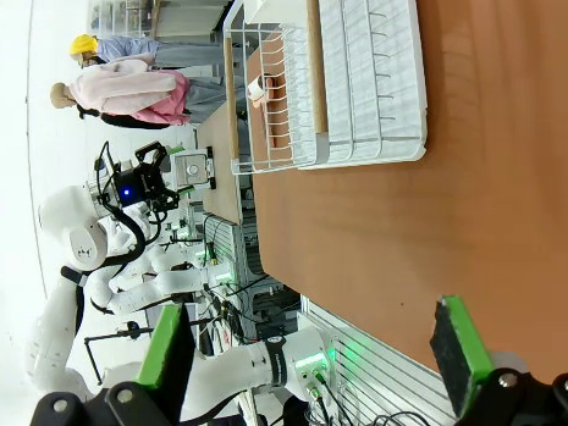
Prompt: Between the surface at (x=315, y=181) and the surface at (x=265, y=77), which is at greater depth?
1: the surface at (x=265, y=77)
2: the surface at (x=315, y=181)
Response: 1

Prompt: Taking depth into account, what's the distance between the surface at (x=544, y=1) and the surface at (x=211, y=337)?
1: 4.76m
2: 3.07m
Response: 2

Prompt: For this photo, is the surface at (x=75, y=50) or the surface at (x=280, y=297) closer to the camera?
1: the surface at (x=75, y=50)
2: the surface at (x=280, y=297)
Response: 2

